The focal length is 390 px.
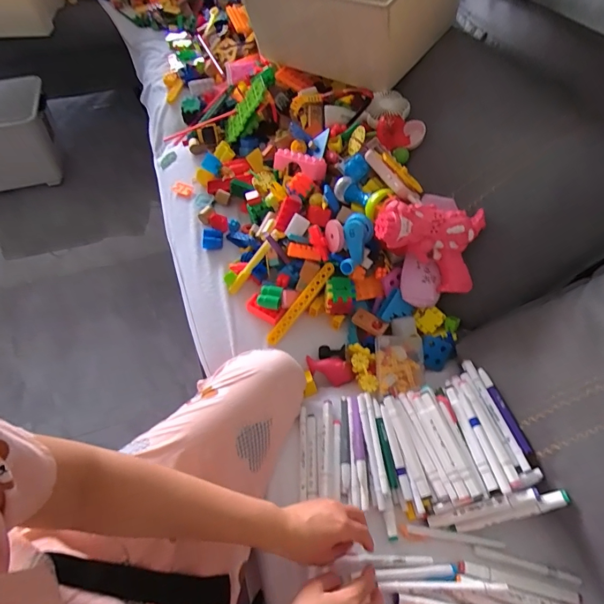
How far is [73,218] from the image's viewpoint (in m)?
1.545

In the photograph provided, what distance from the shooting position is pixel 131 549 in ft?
1.492

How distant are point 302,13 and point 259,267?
0.672 m

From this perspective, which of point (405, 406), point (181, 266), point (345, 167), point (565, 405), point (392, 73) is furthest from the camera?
point (392, 73)

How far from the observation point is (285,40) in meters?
1.074

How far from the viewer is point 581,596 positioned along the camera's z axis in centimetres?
48.9

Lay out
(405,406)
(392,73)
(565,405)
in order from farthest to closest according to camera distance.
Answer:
(392,73) → (405,406) → (565,405)

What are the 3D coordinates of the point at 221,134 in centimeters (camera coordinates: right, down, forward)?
(-19.8, -41.1, 94.7)

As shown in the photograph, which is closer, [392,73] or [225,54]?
[392,73]

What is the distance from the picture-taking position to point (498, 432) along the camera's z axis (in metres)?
0.535

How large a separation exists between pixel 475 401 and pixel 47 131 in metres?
1.567

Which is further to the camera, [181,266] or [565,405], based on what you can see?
[181,266]

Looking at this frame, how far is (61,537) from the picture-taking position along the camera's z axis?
1.376 feet

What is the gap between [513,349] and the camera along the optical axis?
1.925 feet

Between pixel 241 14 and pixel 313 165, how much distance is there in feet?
2.562

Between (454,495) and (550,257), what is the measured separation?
1.388 feet

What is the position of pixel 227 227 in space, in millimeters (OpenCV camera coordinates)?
(-159, -158, 823)

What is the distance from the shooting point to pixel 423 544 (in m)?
0.521

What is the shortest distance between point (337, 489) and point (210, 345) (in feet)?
1.106

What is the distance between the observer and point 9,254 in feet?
5.074

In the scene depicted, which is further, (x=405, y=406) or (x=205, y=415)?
(x=405, y=406)

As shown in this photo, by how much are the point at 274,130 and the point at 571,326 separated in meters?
0.724

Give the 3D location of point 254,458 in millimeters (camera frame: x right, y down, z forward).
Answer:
(-67, 222, 548)
